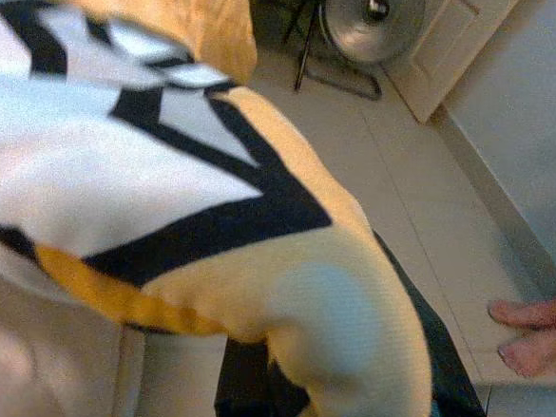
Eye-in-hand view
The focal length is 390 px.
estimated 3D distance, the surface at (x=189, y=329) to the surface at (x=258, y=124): 1.4 inches.
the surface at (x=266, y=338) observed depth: 2.3 inches.
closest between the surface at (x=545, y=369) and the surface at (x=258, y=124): The surface at (x=258, y=124).
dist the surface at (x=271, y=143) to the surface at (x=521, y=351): 42.4 inches.
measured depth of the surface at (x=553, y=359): 36.0 inches.
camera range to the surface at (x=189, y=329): 2.4 inches.
